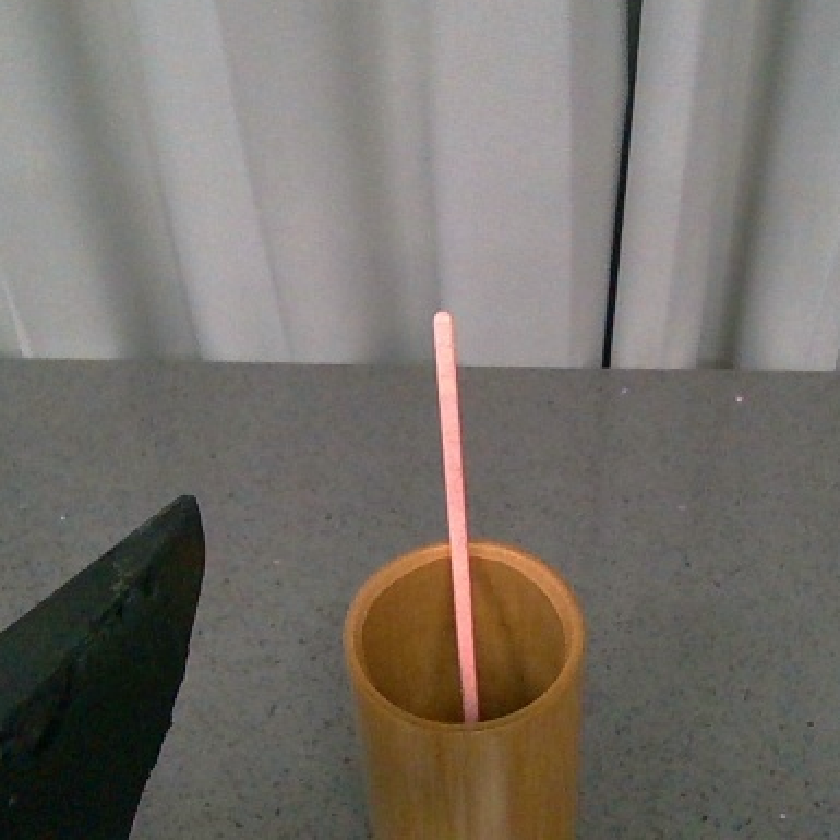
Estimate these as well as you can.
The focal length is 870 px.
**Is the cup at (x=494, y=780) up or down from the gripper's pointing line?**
down

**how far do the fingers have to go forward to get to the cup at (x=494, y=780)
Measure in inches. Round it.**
3

